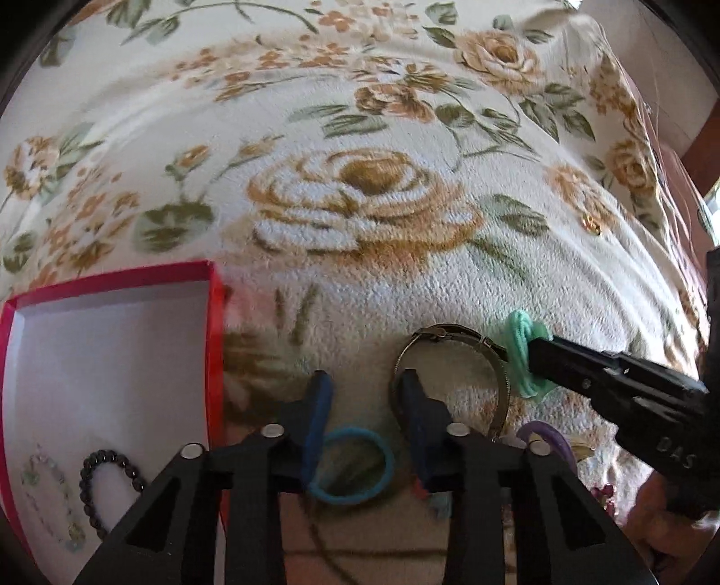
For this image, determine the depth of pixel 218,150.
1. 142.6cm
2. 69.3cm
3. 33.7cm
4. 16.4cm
4
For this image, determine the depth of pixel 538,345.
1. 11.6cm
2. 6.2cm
1
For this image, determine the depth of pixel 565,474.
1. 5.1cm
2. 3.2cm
1
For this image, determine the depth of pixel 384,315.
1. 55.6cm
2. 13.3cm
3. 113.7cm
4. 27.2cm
2
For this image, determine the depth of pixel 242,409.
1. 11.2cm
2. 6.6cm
1
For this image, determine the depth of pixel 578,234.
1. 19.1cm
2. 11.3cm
1
